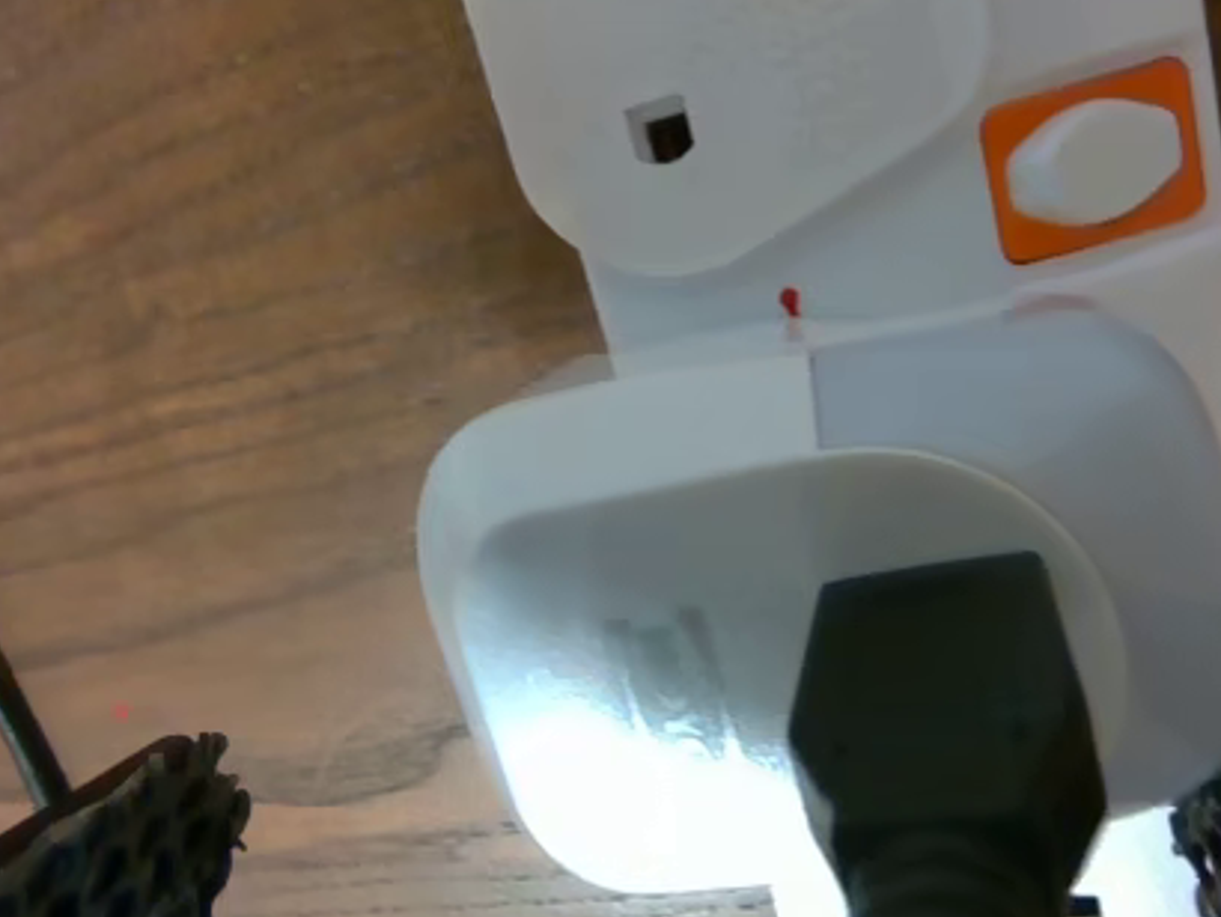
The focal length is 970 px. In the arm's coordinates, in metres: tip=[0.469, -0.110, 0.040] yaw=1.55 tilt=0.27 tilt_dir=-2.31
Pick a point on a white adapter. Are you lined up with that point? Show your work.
White adapter: pixel (707, 617)
Where the gripper would land: (664, 787)
Offset right in the picture ≈ 0.005 m
Offset up in the picture ≈ 0.024 m
Picture right, in the arm's axes = (cos(yaw), sin(yaw)) = (cos(1.55), sin(1.55)) = (0.021, 1.000)
Picture up, in the arm's axes = (-sin(yaw), cos(yaw)) = (-1.000, 0.021)
Move = offset right * picture right + offset up * picture up = 0.005 * (0.021, 1.000) + 0.024 * (-1.000, 0.021) = (-0.024, 0.006) m
Goal = tip + move = (0.469, -0.110) + (-0.024, 0.006) = (0.445, -0.104) m
Length of the move = sqrt((-0.024)^2 + 0.006^2) = 0.025 m
Lined up (within 0.02 m)? 0.025 >= 0.02, so no
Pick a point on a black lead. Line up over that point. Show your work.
Black lead: pixel (930, 721)
Where the gripper would land: (664, 787)
Offset right in the picture ≈ 0.021 m
Offset up in the picture ≈ 0.029 m
Picture right, in the arm's axes = (cos(yaw), sin(yaw)) = (cos(1.55), sin(1.55)) = (0.021, 1.000)
Picture up, in the arm's axes = (-sin(yaw), cos(yaw)) = (-1.000, 0.021)
Move = offset right * picture right + offset up * picture up = 0.021 * (0.021, 1.000) + 0.029 * (-1.000, 0.021) = (-0.029, 0.022) m
Goal = tip + move = (0.469, -0.110) + (-0.029, 0.022) = (0.440, -0.088) m
Length of the move = sqrt((-0.029)^2 + 0.022^2) = 0.036 m
Lined up before the move (within 0.02 m)? 0.036 >= 0.02, so no
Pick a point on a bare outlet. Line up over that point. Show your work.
Bare outlet: pixel (707, 81)
Where the gripper would land: (664, 787)
Offset right in the picture ≈ 0.001 m
Offset up in the picture ≈ 0.067 m
Picture right, in the arm's axes = (cos(yaw), sin(yaw)) = (cos(1.55), sin(1.55)) = (0.021, 1.000)
Picture up, in the arm's axes = (-sin(yaw), cos(yaw)) = (-1.000, 0.021)
Move = offset right * picture right + offset up * picture up = 0.001 * (0.021, 1.000) + 0.067 * (-1.000, 0.021) = (-0.067, 0.002) m
Goal = tip + move = (0.469, -0.110) + (-0.067, 0.002) = (0.402, -0.108) m
Length of the move = sqrt((-0.067)^2 + 0.002^2) = 0.067 m
Lined up before the move (within 0.02 m)? 0.067 >= 0.02, so no
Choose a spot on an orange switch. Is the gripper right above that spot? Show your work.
Orange switch: pixel (1094, 156)
Where the gripper would land: (664, 787)
Offset right in the picture ≈ 0.037 m
Offset up in the picture ≈ 0.061 m
Picture right, in the arm's axes = (cos(yaw), sin(yaw)) = (cos(1.55), sin(1.55)) = (0.021, 1.000)
Picture up, in the arm's axes = (-sin(yaw), cos(yaw)) = (-1.000, 0.021)
Move = offset right * picture right + offset up * picture up = 0.037 * (0.021, 1.000) + 0.061 * (-1.000, 0.021) = (-0.060, 0.038) m
Goal = tip + move = (0.469, -0.110) + (-0.060, 0.038) = (0.409, -0.072) m
Length of the move = sqrt((-0.060)^2 + 0.038^2) = 0.071 m
Lined up (within 0.02 m)? 0.071 >= 0.02, so no
